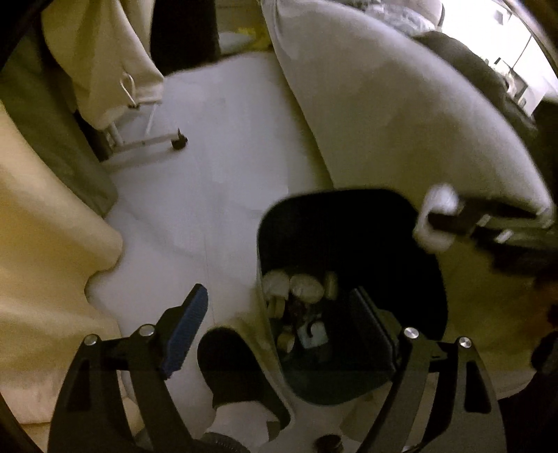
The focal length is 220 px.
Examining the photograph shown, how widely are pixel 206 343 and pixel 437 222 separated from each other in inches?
16.36

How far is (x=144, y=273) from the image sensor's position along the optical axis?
426mm

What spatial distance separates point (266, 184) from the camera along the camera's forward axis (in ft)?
1.836

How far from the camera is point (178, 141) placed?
0.546 m

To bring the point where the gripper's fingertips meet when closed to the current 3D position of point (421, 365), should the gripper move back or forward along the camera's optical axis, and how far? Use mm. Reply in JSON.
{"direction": "back", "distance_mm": 79}

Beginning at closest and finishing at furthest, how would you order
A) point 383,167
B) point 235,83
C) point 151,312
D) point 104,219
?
point 383,167
point 151,312
point 104,219
point 235,83

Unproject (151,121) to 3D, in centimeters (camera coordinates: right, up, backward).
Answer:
(-40.8, 35.2, -54.4)

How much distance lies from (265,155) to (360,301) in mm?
567

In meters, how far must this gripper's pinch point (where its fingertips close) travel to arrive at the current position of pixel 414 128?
0.277

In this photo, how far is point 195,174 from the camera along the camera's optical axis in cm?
54.2

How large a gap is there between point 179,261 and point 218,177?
24.4cm

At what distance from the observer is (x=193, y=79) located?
29.03 inches

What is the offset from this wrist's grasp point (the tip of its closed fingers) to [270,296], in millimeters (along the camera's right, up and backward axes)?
(-13, -95, -278)

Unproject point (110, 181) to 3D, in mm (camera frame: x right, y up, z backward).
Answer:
(-453, 133, -443)

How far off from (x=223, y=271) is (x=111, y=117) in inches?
15.33

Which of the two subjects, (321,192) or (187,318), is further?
(321,192)

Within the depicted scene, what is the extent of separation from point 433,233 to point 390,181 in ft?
0.622

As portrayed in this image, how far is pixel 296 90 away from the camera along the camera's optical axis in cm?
60.1

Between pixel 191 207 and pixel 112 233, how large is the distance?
0.698ft

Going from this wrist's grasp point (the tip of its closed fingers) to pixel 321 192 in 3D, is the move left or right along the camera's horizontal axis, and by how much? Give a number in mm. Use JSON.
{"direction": "right", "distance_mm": 49}

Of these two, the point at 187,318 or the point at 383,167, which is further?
the point at 383,167

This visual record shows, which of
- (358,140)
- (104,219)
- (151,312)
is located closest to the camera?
(358,140)

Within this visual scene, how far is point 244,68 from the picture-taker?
814 millimetres

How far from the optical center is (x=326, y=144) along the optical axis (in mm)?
482

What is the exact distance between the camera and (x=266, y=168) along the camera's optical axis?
0.580 metres

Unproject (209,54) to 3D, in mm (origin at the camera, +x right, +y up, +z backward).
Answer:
(-135, 354, -306)
